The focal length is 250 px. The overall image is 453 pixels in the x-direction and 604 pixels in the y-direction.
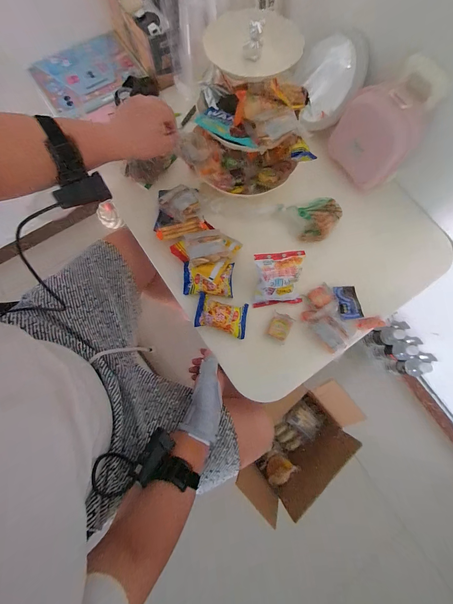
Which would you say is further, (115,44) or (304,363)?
(115,44)

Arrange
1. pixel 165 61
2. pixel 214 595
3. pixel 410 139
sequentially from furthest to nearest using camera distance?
pixel 165 61 > pixel 410 139 > pixel 214 595

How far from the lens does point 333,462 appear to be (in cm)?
75.1

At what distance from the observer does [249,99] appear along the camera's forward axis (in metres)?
0.44

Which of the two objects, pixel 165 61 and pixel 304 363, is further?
pixel 165 61

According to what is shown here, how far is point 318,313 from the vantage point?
19.88 inches

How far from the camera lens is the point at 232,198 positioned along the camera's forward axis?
55.3 cm

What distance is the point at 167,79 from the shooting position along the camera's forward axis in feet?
1.99

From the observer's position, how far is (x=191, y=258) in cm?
48.5

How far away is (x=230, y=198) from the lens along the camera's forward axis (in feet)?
1.82

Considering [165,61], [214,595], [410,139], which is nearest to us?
[214,595]

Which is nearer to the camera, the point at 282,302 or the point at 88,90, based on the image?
the point at 282,302

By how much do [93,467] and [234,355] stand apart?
283 millimetres

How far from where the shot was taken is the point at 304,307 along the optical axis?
1.699 feet

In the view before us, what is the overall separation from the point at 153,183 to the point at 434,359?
99.9 centimetres

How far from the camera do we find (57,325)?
466 mm

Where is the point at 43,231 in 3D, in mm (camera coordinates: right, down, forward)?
(-747, -288, 1029)

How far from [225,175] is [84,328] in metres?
0.44

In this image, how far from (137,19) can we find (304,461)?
123.8 cm

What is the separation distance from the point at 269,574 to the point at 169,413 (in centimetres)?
28.4

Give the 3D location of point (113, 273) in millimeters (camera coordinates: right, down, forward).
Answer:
(-249, -62, 555)

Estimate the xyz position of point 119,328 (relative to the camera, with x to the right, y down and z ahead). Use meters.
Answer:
(-0.222, 0.056, 0.527)

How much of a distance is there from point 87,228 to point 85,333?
0.78m
